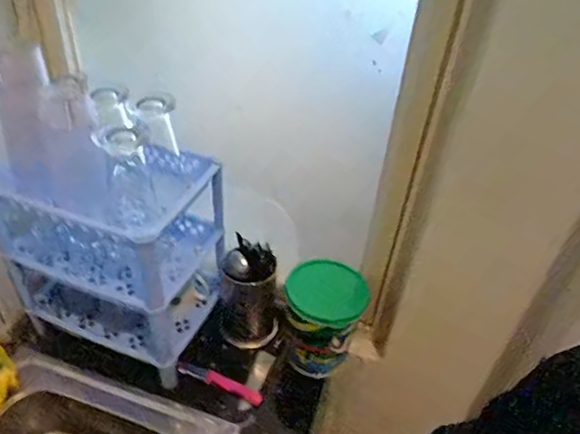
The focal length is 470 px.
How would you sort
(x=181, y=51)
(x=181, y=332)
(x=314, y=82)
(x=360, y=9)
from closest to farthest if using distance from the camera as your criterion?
1. (x=360, y=9)
2. (x=314, y=82)
3. (x=181, y=51)
4. (x=181, y=332)

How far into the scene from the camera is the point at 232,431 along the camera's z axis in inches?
28.96

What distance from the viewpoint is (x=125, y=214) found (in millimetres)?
678

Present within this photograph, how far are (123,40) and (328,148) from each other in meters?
0.403

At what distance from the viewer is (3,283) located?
2.644ft

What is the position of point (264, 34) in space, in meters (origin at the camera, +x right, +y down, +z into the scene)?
(-0.038, -0.269, 0.692)

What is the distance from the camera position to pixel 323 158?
0.785m

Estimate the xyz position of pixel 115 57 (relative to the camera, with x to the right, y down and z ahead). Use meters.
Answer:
(-0.313, -0.285, 0.827)

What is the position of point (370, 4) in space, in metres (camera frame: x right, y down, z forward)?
(0.099, -0.264, 0.591)

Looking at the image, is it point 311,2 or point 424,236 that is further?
point 424,236

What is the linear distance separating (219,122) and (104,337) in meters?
0.427

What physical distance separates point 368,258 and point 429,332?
0.564 feet

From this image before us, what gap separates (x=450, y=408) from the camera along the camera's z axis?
0.870 m

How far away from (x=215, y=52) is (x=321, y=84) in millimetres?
187

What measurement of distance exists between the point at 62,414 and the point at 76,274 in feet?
0.823

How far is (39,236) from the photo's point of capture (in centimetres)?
72.6

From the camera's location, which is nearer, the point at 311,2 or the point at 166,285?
the point at 311,2

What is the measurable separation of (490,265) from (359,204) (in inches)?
8.85

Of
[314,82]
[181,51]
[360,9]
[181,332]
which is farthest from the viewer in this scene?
[181,332]

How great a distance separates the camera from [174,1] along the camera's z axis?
73.1 centimetres

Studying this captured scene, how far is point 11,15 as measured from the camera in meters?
0.752

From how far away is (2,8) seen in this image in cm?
74.5
